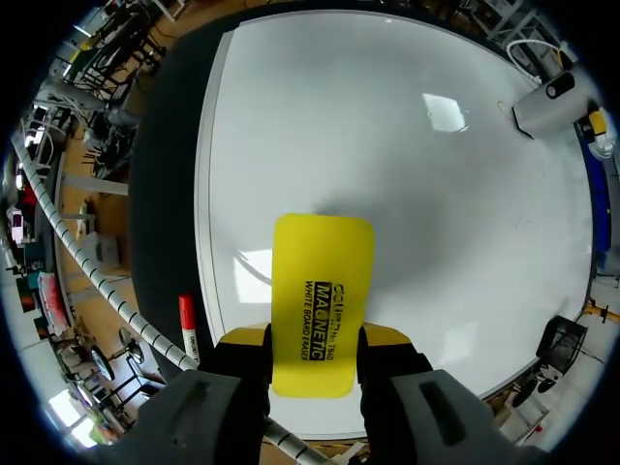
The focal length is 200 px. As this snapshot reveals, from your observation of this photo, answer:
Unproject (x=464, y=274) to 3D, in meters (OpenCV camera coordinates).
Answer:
(0.143, 0.036, 0.155)

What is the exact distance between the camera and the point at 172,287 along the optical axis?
176mm

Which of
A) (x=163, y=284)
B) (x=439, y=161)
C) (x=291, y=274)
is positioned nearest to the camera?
(x=291, y=274)

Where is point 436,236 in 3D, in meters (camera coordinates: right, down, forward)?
(0.105, 0.000, 0.155)

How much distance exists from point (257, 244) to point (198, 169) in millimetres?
96

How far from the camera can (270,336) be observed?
0.304 feet

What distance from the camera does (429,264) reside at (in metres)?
0.16

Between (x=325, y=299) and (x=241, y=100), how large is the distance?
195mm

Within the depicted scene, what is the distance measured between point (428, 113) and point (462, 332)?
22.7cm

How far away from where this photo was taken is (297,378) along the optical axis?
90 mm

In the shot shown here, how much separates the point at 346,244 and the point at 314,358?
6.0cm

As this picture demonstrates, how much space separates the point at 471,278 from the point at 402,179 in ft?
0.39

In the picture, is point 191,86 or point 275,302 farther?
point 191,86

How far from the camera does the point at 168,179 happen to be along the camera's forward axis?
171 mm

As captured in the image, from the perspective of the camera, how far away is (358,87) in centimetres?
15.4

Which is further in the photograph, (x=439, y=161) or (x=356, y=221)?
(x=439, y=161)

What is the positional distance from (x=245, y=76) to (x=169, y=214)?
0.17 m

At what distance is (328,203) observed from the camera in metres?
0.16

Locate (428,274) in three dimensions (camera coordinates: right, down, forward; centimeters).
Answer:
(9.9, 3.3, 15.7)

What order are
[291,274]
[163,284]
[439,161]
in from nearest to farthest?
1. [291,274]
2. [439,161]
3. [163,284]

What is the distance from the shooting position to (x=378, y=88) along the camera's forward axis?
0.15m

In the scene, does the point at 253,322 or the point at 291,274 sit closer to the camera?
the point at 291,274

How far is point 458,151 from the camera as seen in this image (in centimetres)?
15.1
